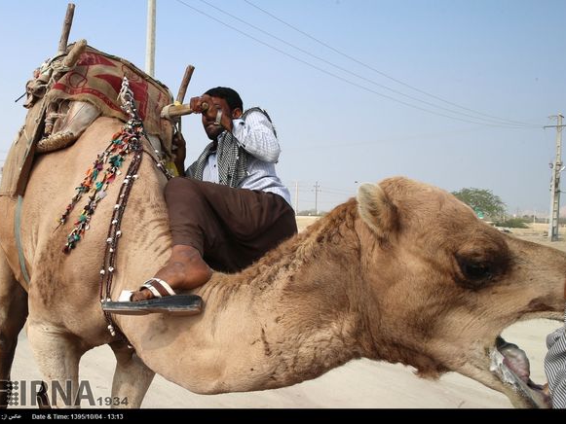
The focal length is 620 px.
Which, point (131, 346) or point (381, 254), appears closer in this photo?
point (381, 254)

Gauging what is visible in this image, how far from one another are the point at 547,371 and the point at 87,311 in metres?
2.14

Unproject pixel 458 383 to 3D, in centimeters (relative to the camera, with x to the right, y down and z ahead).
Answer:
(189, 185, 672)

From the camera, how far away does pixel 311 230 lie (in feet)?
9.00

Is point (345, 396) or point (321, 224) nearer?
point (321, 224)

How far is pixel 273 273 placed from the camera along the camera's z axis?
8.69 feet

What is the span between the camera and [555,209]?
33.8 metres

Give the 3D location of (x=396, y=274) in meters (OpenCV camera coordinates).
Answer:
(0.45, 0.25, 2.48)

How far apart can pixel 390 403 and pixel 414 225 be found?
404 cm

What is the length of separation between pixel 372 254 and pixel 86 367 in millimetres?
4614

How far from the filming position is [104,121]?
3875mm

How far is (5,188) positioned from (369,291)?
8.88 feet

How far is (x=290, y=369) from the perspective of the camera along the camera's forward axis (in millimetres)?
2424

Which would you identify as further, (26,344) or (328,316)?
(26,344)

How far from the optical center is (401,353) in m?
2.51

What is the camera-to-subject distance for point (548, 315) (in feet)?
7.50

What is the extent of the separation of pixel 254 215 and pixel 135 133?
87cm

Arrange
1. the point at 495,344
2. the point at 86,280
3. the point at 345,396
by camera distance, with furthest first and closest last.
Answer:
the point at 345,396
the point at 86,280
the point at 495,344

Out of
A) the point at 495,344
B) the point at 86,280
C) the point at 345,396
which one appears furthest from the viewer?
the point at 345,396

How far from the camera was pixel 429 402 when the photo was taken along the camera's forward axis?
20.0ft

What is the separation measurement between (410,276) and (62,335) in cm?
195

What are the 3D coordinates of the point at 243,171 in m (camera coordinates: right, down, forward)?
(-0.24, -0.24, 3.70)

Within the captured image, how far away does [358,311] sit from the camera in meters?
2.50
